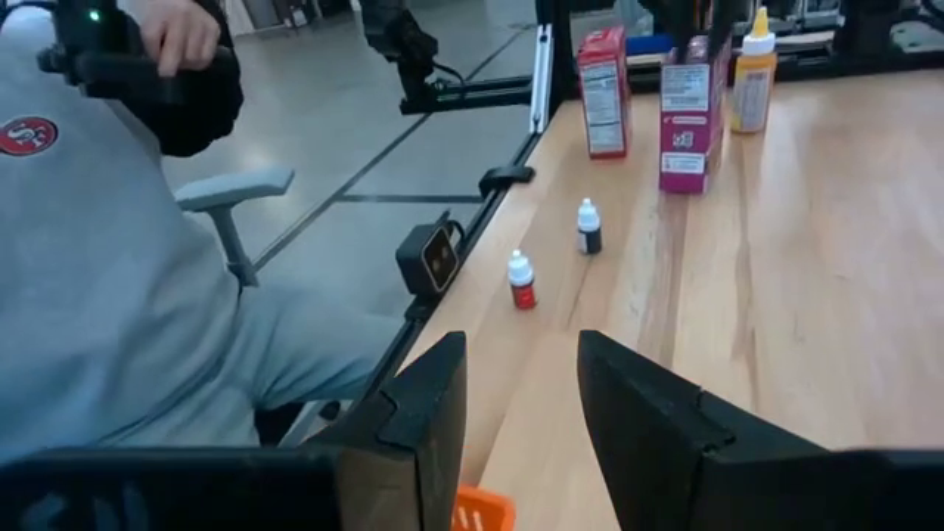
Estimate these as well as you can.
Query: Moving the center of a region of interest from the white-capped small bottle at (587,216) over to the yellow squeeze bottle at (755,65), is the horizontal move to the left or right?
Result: Right.
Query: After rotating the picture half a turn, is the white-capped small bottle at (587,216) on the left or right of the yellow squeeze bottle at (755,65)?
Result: Right.
